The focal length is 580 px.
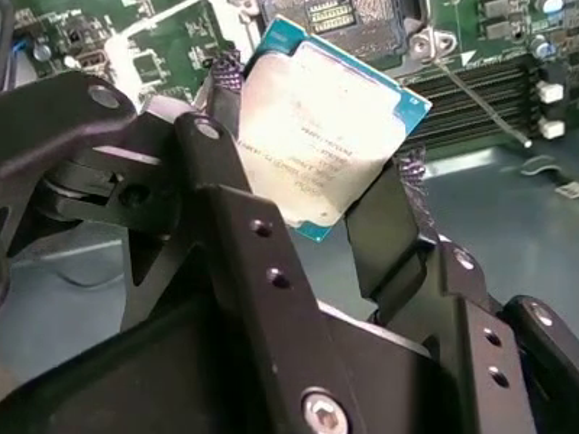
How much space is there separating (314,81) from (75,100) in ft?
0.20

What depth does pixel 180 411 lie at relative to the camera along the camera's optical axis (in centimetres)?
6.3

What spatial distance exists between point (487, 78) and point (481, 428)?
227 mm

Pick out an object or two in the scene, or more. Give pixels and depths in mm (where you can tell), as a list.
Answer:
- thin wire lever (476,101)
- cpu (324,132): 144 mm

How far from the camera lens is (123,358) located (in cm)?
6.5

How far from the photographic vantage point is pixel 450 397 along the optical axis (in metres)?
0.08

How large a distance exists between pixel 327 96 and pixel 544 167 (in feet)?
0.58

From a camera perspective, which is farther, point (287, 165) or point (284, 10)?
point (284, 10)

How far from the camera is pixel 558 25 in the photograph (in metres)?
0.26

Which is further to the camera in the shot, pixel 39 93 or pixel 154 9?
pixel 154 9

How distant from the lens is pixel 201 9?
249 mm

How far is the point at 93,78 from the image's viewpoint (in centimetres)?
10.3

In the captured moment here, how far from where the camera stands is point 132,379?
6.4cm

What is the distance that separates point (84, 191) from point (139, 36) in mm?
179

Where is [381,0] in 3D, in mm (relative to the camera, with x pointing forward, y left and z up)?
(245, -40, 94)

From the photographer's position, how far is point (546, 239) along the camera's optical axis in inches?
9.79

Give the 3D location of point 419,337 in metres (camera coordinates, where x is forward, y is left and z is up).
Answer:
(0.106, -0.023, -0.022)

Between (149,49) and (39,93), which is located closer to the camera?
(39,93)
